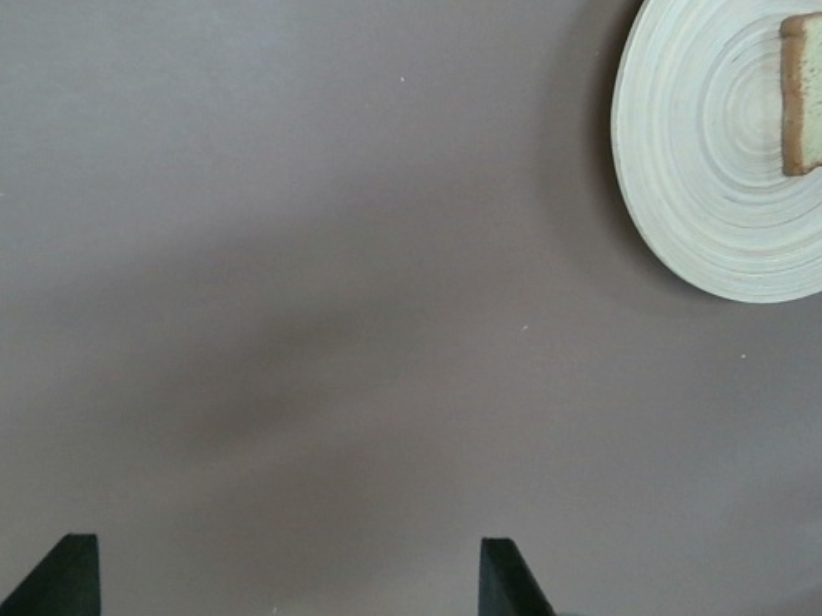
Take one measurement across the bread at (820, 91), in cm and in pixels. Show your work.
True span ≈ 11.0 cm
Edges: (819, 13), (821, 166)
Span in the image = √((821 - 819)² + (166 - 13)²) = 153 px
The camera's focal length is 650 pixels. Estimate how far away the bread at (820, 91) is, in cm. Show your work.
Distance from the camera = focal length × true span / span in the image = 650 × 11.0 / 153 = 46.7 cm
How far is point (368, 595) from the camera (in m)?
0.54
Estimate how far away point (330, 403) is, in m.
0.49
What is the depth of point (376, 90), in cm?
44.1
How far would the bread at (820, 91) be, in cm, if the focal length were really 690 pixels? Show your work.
Distance from the camera = focal length × true span / span in the image = 690 × 11.0 / 153 = 49.6 cm
